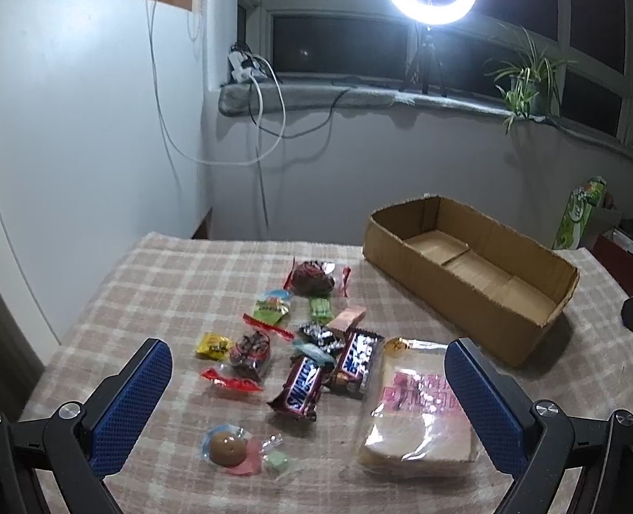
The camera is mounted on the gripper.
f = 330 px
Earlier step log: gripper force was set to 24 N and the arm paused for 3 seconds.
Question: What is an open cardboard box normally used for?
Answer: It is normally used for holding, storing or carrying items.

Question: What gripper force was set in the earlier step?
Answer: The gripper force was set to 24 N.

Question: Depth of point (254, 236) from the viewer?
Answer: 910 millimetres

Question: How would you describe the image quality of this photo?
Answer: The image is somewhat soft and grainy, with a bright, overexposed light at the top.

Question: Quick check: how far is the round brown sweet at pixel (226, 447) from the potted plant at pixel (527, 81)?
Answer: 947 millimetres

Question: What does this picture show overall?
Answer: Two gripper jaws reach toward a cloth-covered table holding assorted wrapped snacks, a packaged bread-like item and an open cardboard box, with windows behind.

